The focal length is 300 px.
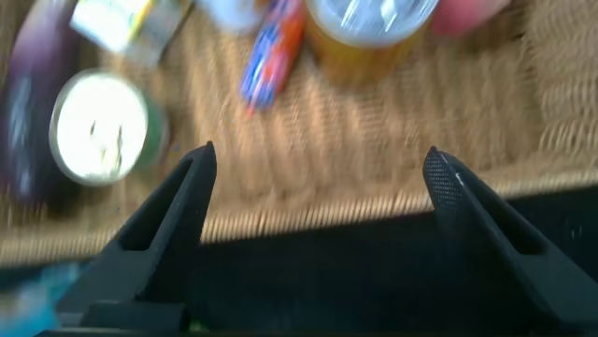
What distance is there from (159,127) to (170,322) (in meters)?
0.18

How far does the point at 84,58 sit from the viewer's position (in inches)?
9.36

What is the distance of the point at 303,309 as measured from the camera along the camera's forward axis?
0.769ft

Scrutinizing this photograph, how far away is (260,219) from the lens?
0.17 m

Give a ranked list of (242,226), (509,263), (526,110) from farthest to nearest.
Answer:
(526,110)
(242,226)
(509,263)

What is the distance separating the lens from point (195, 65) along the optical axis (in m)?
0.24

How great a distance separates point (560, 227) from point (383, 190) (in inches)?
5.30

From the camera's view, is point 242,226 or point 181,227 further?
point 242,226

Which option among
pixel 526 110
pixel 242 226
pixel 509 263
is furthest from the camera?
pixel 526 110

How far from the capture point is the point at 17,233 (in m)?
0.20

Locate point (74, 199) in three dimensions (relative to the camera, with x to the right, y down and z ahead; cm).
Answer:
(-17.5, 2.2, 23.6)

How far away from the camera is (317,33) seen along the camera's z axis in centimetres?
15.5

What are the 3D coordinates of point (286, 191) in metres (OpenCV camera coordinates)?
(-0.008, 0.015, 0.232)

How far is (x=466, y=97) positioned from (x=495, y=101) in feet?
0.07

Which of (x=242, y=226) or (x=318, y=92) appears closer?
(x=242, y=226)

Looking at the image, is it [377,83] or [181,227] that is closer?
[181,227]

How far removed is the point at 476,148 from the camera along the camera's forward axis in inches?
8.86

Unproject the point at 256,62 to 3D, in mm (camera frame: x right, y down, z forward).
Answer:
(-28, -74, 205)

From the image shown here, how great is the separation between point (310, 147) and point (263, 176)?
4.3 cm

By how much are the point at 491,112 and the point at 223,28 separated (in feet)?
0.70

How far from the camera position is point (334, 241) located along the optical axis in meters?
0.23

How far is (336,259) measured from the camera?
233 millimetres

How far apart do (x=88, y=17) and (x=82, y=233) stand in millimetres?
156
